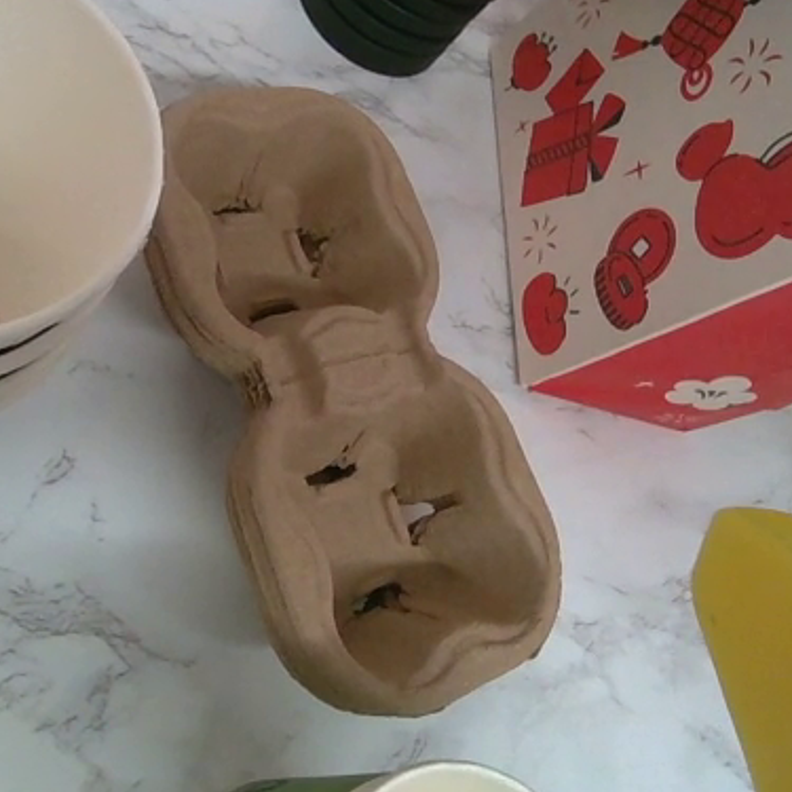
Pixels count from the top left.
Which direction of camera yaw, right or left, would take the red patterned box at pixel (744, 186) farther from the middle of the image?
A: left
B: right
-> A
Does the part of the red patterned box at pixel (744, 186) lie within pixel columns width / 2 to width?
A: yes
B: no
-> A
